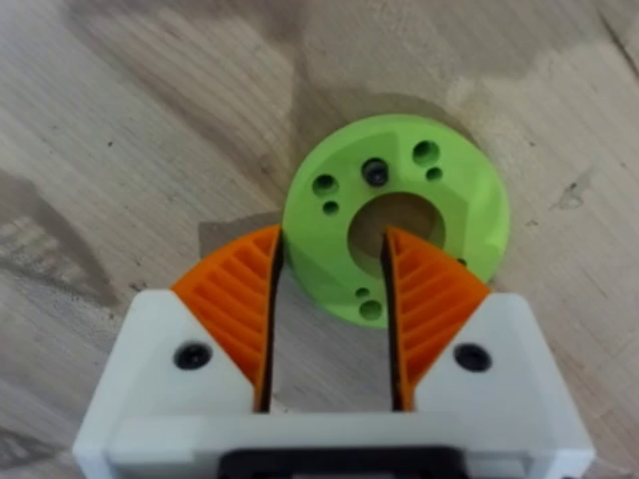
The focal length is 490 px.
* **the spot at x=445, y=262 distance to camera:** 178 mm
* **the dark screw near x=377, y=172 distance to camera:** 185 mm
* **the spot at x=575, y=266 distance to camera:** 220 mm
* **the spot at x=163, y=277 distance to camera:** 218 mm
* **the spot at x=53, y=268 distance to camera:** 215 mm
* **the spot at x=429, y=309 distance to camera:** 165 mm
